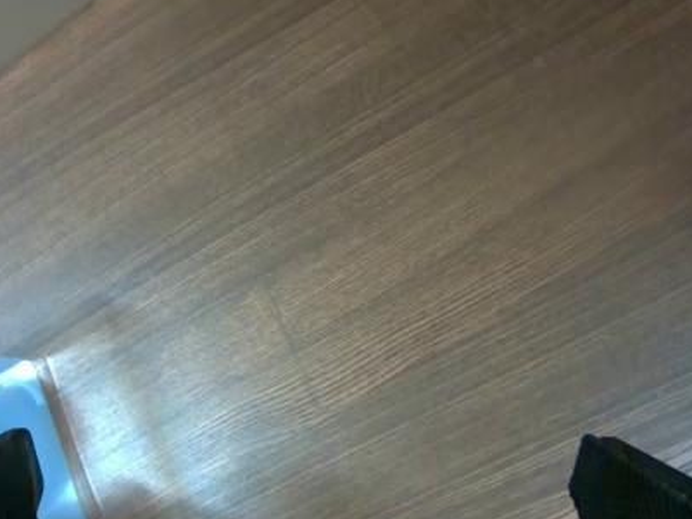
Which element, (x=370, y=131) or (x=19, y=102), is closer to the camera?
(x=370, y=131)

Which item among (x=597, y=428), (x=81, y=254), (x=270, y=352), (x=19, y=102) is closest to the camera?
(x=597, y=428)

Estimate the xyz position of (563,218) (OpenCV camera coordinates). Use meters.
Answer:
(0.139, -0.027, 0.364)

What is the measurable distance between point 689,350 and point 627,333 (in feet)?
0.114

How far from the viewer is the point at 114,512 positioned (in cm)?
39.2

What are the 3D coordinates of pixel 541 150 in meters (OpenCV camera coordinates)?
(0.128, -0.072, 0.373)

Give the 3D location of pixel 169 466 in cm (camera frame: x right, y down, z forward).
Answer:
(-12.4, 14.6, 38.9)

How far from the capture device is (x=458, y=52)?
0.392 meters

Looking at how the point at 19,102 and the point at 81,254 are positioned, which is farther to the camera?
the point at 19,102

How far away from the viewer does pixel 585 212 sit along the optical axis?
0.362 metres

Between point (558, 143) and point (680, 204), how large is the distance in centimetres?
8.2

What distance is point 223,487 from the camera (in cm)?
38.0

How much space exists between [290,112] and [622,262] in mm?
245

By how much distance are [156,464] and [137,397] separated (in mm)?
49

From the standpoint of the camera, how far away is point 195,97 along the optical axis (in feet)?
1.398

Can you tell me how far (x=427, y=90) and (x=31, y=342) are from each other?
1.160ft

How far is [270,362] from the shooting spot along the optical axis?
1.268ft

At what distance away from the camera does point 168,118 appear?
428mm

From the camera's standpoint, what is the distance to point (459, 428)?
357mm

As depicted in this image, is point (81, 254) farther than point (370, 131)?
Yes

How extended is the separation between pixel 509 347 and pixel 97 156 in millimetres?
340

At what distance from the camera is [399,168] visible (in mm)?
389

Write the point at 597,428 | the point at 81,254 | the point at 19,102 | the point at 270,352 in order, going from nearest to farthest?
1. the point at 597,428
2. the point at 270,352
3. the point at 81,254
4. the point at 19,102
